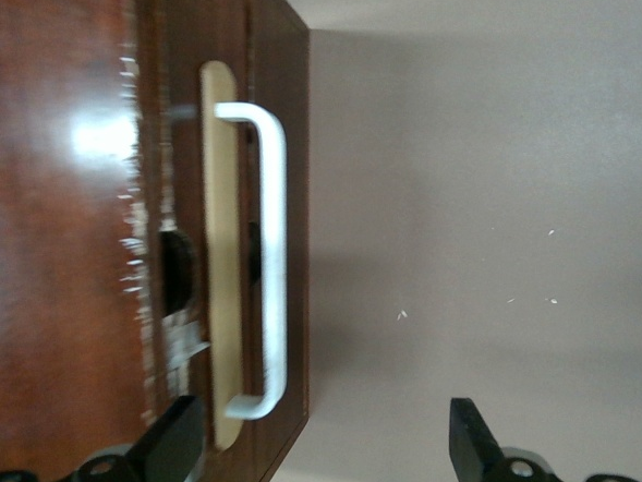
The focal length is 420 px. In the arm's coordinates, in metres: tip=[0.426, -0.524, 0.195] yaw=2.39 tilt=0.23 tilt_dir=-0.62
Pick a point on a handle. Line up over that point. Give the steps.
Handle: pixel (274, 257)
Where the gripper would land: (393, 304)
Error right in the image ≈ -0.040 m
Error up in the image ≈ 0.059 m
Image right, in the arm's axes = (cos(yaw), sin(yaw)) = (cos(2.39), sin(2.39)) = (-0.731, 0.683)
Image up, in the arm's axes = (-sin(yaw), cos(yaw)) = (-0.683, -0.731)
Move = error right · image right + error up · image up = -0.040 · (-0.731, 0.683) + 0.059 · (-0.683, -0.731) = (-0.011, -0.070) m
Goal = tip + move = (0.426, -0.524) + (-0.011, -0.070) = (0.415, -0.594) m
Length of the move = √((-0.011)² + (-0.070)²) = 0.071 m
Already lined up (within 0.02 m)? 0.071 ≥ 0.02, so no
